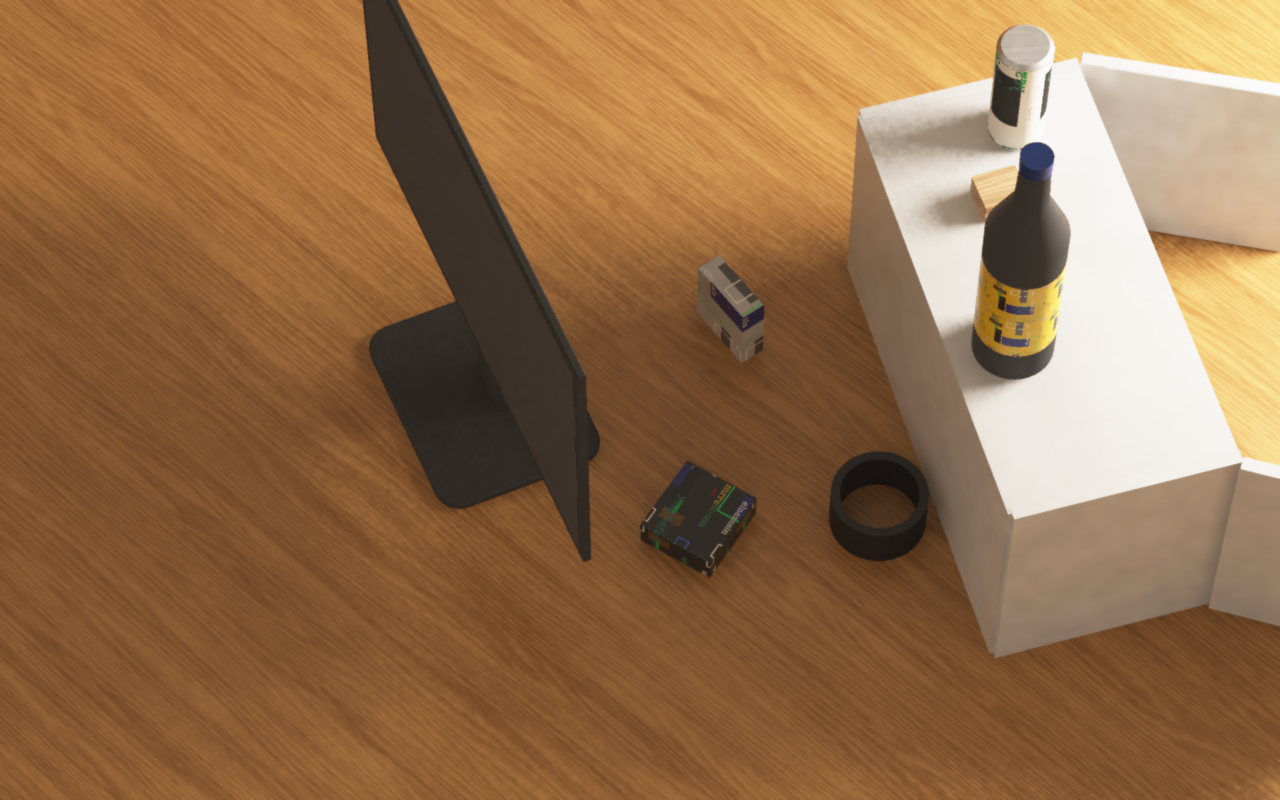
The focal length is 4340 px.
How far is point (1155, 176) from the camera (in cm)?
425.5
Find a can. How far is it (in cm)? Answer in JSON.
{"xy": [1020, 86], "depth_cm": 398.2}
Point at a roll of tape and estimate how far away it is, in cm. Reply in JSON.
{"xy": [886, 475], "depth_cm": 416.9}
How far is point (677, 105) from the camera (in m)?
4.421
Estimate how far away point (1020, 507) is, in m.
3.870
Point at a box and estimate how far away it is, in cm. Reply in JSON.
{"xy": [730, 308], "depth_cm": 420.3}
